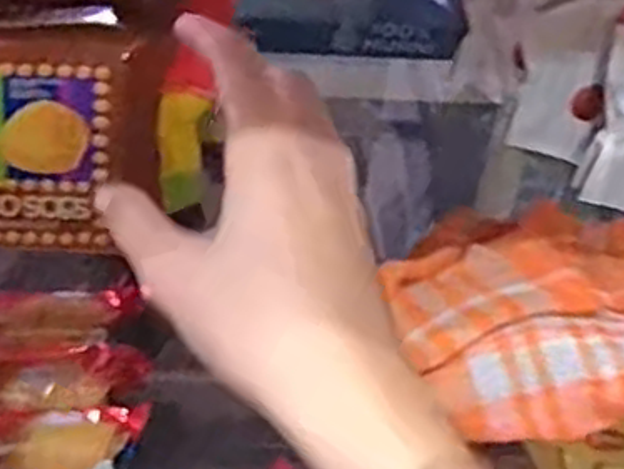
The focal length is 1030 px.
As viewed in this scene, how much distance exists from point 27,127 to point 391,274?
15.6 cm

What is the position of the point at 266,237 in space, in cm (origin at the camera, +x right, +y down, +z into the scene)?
(-1.3, 0.1, 29.6)

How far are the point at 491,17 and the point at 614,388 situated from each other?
29.4 cm

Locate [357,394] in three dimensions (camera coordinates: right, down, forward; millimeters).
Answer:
(12, 43, 276)

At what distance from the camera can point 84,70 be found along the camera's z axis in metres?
0.401

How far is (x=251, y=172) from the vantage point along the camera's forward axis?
11.93 inches

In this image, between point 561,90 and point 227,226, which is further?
point 561,90

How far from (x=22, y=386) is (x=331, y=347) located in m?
0.413

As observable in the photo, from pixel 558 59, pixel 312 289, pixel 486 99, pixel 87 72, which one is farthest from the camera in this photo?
pixel 486 99

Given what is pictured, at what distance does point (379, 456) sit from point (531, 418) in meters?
0.103

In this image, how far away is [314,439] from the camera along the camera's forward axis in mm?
278

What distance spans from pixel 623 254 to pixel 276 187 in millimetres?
197

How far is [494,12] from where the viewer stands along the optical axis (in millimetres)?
589

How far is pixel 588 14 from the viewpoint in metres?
0.522

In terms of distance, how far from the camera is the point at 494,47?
599mm

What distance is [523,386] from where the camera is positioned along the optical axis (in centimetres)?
35.3

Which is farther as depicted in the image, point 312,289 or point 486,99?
point 486,99

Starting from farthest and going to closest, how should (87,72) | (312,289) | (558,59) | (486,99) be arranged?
(486,99) → (558,59) → (87,72) → (312,289)

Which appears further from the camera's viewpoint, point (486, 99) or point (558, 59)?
point (486, 99)

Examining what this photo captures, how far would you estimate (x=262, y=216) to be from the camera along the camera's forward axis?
11.74 inches

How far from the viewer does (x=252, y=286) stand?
29.3 centimetres

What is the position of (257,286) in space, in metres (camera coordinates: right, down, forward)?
(-0.016, 0.015, 0.293)
